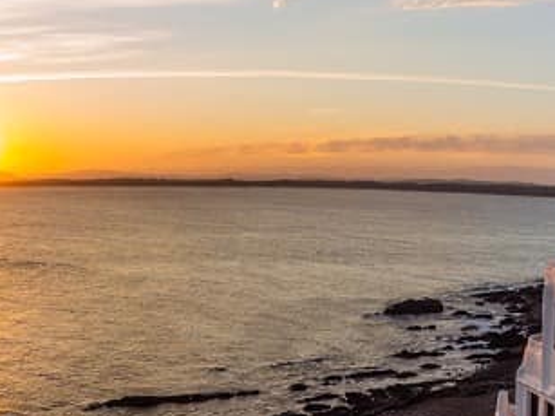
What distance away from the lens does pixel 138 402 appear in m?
71.3

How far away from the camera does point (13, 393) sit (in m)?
74.9

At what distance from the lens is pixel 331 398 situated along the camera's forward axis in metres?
73.3

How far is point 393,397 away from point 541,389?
45.2m

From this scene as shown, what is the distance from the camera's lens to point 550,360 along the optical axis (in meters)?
28.9

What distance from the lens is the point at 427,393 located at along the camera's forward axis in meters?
74.0

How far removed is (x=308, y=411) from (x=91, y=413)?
16.7 m

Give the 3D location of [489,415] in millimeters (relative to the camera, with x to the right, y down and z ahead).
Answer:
(15854, 15501, 66949)

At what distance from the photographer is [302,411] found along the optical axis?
69769 millimetres

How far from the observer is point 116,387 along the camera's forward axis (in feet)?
250

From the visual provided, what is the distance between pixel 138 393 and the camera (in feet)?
245

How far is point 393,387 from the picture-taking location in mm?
76206

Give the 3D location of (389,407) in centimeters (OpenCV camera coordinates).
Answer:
(878, 1564, 7009)

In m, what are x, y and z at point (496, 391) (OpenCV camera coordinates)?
(17.94, 15.04, 73.44)
